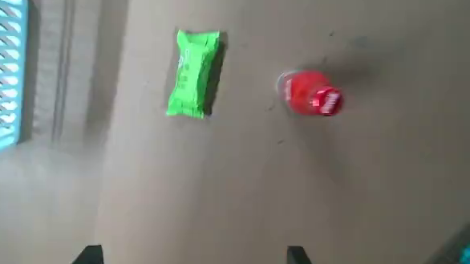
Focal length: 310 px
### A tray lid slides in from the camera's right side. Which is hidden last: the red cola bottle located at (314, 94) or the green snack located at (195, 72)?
the green snack

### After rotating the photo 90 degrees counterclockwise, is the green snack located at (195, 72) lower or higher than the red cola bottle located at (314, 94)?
lower

